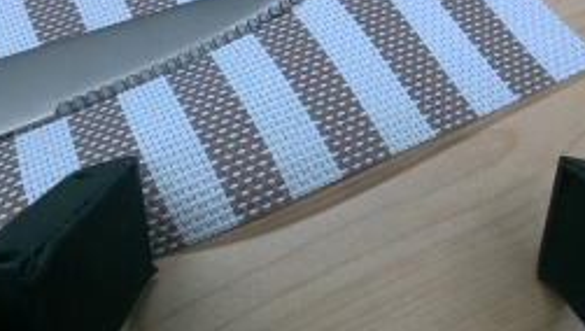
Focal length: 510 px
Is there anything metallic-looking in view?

Yes, there is a smooth grey metallic-looking object with a beaded edge at the upper left.

What's the depth of the surface at x=318, y=15 in this frame, in centimetres? Round it. Digits only.

13

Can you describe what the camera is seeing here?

A woven mat with pale blue-white and brown stripes lies across a light wooden surface. A grey, metallic-looking object with a beaded rim rests on it at the upper left. Two dark gripper fingers poke in from the lower left and right edges.

I'm wondering how far the surface at x=264, y=175 is from the striped mat near x=348, y=101. (Unit: centimetres) Round it. Digits only.

3

I'm trying to figure out if the surface at x=364, y=322 or the striped mat near x=348, y=101 is closer to the camera. Which?

surface at x=364, y=322

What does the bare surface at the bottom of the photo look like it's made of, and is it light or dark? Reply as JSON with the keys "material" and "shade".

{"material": "wood", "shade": "light"}

